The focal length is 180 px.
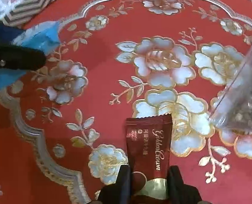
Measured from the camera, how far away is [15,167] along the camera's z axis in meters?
0.139

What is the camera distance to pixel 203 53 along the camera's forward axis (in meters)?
0.162

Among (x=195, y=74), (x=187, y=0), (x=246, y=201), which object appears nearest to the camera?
(x=246, y=201)

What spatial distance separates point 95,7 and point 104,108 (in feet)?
0.477

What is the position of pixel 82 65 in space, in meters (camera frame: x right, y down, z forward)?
(-0.042, -0.036, 0.173)

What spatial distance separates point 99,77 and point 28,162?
9.8 centimetres

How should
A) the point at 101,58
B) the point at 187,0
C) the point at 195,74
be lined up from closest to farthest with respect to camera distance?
the point at 195,74 → the point at 101,58 → the point at 187,0

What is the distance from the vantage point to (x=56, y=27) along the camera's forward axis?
0.136m

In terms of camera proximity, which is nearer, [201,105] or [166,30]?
[201,105]

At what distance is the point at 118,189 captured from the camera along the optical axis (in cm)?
8.9

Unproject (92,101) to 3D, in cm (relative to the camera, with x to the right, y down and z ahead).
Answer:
(-2.8, -0.1, 15.4)

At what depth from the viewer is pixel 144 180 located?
0.112 metres

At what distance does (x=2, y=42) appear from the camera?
10.9 centimetres

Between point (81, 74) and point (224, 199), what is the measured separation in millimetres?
160

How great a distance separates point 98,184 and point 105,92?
0.075m

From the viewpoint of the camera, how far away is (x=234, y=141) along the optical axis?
12.2 cm

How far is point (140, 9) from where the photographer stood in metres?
0.201

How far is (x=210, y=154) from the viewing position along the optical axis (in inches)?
4.79

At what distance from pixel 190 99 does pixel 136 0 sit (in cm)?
15.2

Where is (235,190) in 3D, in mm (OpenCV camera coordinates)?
(80, 64, 106)

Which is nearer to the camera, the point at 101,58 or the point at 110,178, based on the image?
the point at 110,178

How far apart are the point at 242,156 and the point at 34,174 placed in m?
0.170

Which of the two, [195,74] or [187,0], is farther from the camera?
[187,0]
